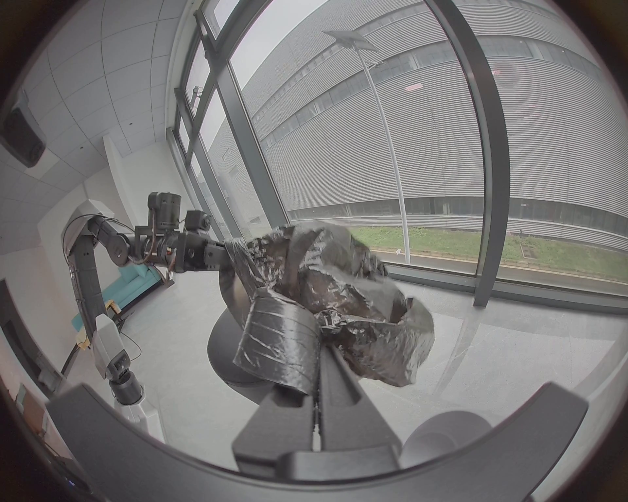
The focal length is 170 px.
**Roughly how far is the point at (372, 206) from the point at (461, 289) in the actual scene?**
Close to 59.6 cm.

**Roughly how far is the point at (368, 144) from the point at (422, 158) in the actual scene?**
Close to 24.2 cm.

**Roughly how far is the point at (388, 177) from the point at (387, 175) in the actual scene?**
Close to 0.7 cm.

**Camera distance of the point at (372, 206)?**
Depth: 81.8 cm.

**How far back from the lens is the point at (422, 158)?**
It's 54.4 cm away.

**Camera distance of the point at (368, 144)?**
It's 65.4 cm away.

